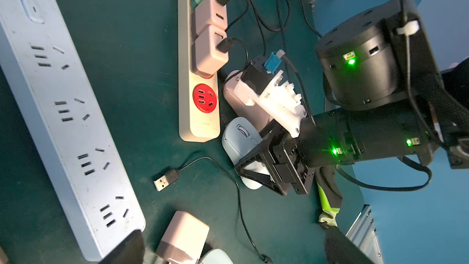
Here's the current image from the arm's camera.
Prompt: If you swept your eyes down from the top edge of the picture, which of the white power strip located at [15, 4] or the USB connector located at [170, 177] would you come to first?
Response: the white power strip

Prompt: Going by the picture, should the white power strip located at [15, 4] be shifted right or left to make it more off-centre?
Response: left

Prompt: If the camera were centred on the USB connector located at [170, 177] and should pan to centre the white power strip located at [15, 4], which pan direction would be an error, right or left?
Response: right

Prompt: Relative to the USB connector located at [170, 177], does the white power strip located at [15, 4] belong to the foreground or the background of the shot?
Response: the foreground

